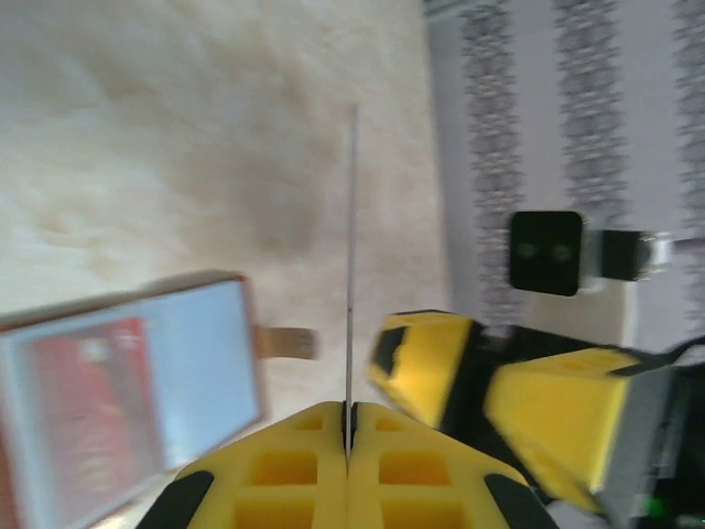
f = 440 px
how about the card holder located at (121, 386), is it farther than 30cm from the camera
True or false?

false

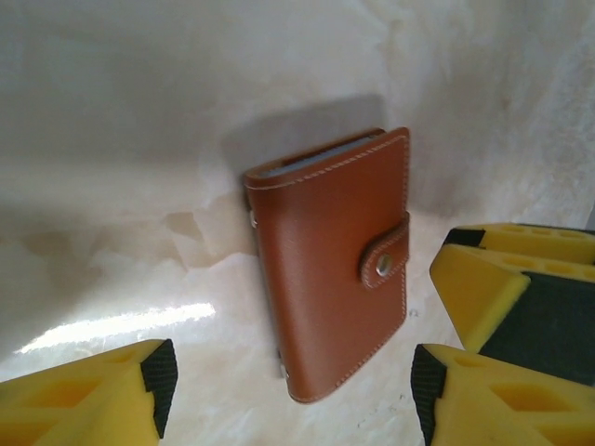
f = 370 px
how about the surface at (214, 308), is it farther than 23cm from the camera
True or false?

false

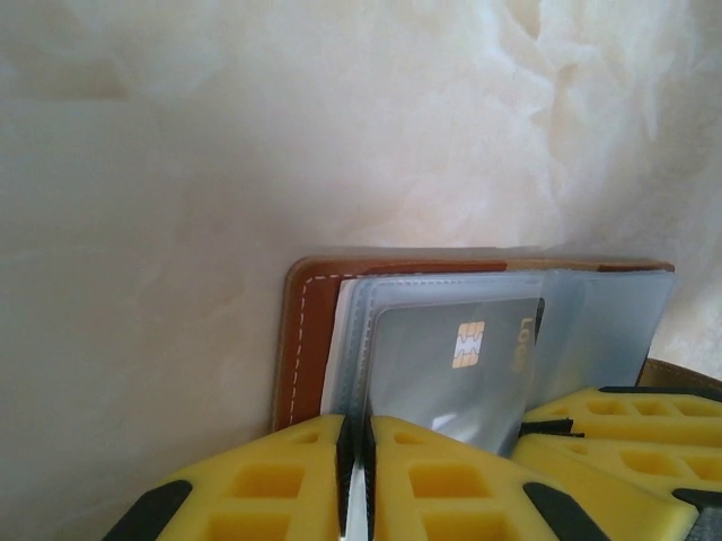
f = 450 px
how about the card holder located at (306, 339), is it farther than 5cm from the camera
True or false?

true

